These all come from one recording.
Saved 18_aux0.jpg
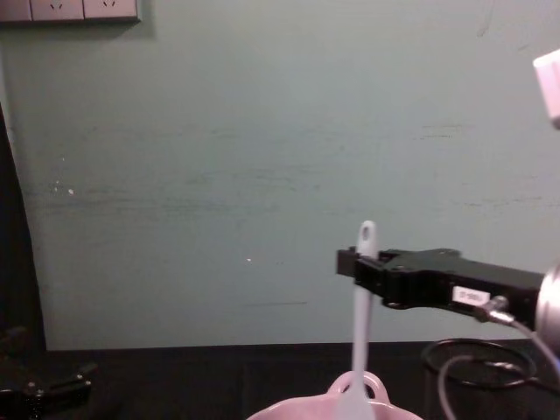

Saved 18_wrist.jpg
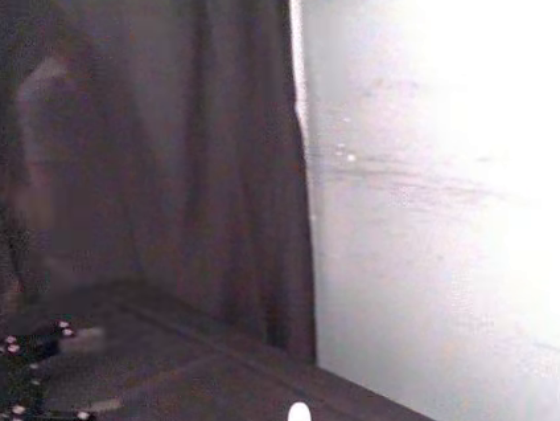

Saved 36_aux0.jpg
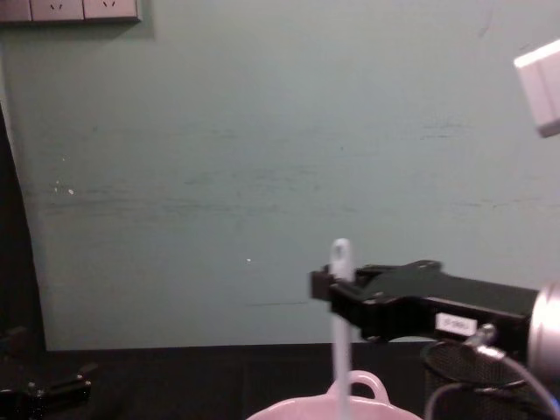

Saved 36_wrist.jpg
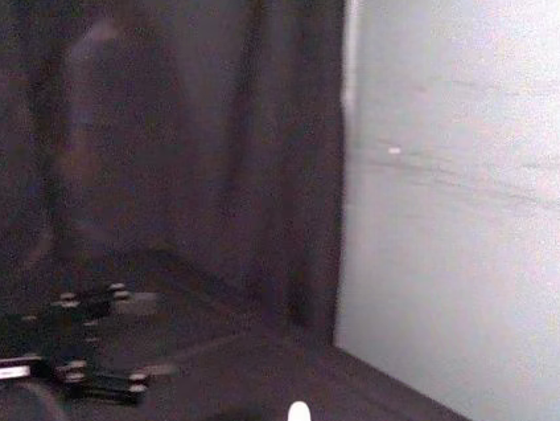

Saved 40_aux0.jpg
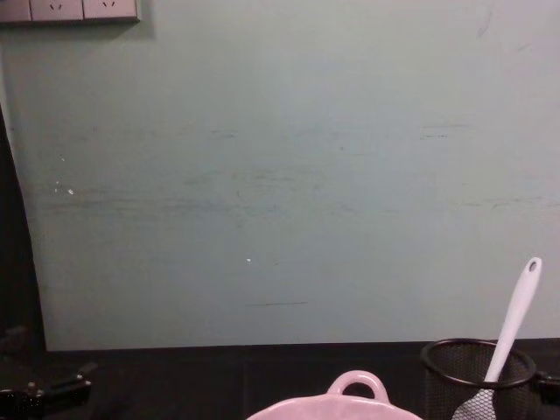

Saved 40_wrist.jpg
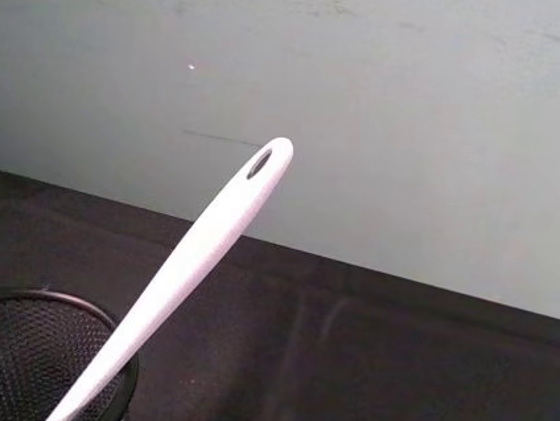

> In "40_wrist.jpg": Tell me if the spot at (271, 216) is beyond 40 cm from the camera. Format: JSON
{"result": true}
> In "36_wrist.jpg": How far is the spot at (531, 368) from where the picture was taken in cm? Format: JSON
{"result_cm": 74.2}
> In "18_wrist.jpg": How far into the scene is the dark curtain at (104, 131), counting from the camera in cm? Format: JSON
{"result_cm": 81.4}
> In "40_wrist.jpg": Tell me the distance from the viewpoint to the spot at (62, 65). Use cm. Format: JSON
{"result_cm": 77.3}
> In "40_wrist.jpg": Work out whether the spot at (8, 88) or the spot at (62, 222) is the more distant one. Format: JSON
{"result": "spot at (8, 88)"}
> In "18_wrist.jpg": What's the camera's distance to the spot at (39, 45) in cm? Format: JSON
{"result_cm": 73.9}
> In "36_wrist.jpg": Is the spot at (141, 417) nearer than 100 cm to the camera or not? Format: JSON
{"result": true}
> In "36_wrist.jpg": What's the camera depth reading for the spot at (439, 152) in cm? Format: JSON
{"result_cm": 80.5}
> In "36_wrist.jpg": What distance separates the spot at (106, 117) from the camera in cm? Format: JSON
{"result_cm": 79.6}
